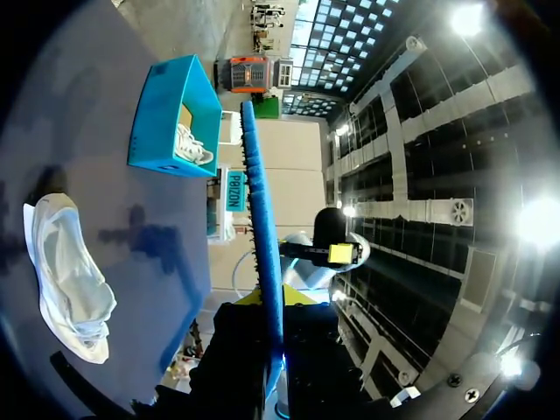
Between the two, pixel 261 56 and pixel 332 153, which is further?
pixel 332 153

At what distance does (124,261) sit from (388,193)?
601.6 cm

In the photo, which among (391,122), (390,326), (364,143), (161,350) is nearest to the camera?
(161,350)

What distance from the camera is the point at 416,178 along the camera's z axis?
3840 mm

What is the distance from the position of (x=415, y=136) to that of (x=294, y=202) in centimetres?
420.9

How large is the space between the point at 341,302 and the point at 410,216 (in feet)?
14.269

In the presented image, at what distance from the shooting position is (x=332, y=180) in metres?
7.859

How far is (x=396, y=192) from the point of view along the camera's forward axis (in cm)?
456.3

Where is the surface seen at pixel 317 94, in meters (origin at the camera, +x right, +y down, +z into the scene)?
(1.649, -5.117, 6.546)

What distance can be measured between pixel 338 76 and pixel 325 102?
1514 millimetres

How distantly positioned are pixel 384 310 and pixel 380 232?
248.8 centimetres

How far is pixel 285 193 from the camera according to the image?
7.952ft

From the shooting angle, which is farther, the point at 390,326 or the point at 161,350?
the point at 390,326

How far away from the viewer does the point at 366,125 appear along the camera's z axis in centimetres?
571.8

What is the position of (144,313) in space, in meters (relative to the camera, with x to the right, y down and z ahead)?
(-0.370, 0.275, 0.357)

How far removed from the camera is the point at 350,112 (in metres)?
6.558

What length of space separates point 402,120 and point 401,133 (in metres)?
0.428

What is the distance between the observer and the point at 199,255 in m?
0.867

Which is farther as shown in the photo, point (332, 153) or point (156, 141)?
point (332, 153)

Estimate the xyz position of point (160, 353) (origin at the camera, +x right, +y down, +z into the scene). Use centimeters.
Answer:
(-37.2, 43.8, 36.8)

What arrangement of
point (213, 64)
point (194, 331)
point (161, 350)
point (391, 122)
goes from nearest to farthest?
point (161, 350), point (194, 331), point (213, 64), point (391, 122)

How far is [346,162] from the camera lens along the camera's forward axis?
7071mm

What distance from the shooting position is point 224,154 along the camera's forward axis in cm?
245.3
